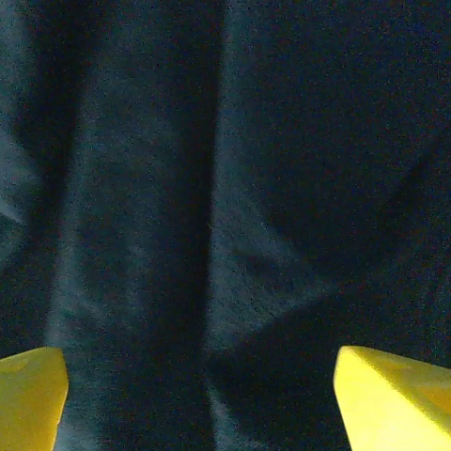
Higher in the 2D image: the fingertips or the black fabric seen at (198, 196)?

the black fabric seen at (198, 196)

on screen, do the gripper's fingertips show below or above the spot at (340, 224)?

below

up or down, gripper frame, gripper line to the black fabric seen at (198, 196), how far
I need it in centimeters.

up 1.7 cm

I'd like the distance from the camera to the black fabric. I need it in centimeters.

15.1 cm

